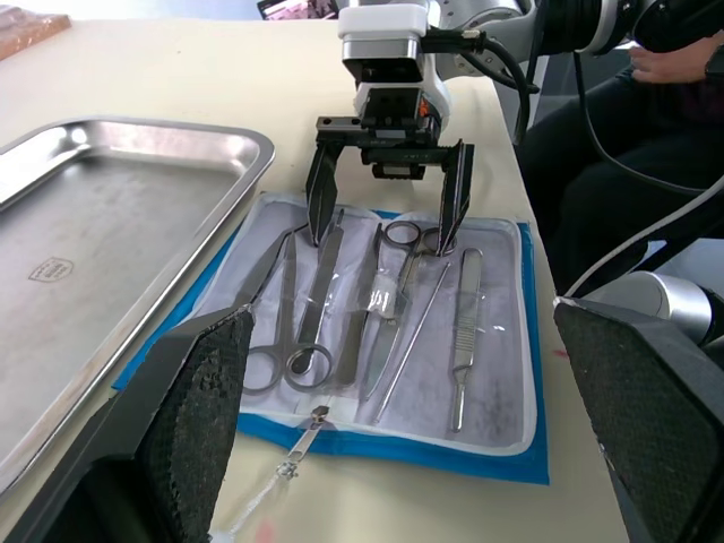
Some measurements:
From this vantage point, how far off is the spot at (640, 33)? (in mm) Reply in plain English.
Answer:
The camera is separated from the spot at (640, 33) by 315 mm.
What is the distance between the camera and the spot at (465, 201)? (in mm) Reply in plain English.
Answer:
The spot at (465, 201) lies at roughly 261 mm from the camera.
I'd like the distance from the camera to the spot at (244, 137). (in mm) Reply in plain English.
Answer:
The z-distance from the camera to the spot at (244, 137) is 337 mm.
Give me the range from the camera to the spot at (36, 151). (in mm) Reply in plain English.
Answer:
From the lens, the spot at (36, 151) is about 342 mm away.
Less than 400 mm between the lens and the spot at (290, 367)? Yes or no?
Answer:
Yes.
